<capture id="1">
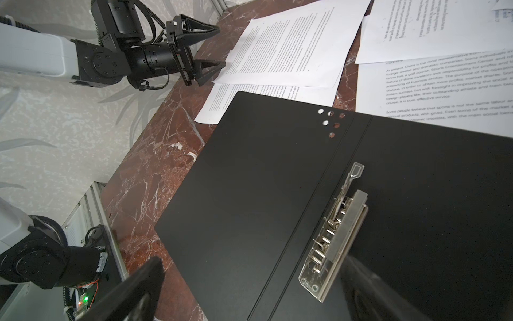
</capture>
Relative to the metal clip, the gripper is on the left.
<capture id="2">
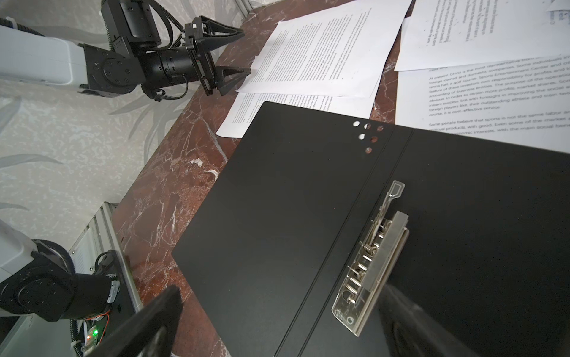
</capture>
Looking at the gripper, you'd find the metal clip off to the right in this shot.
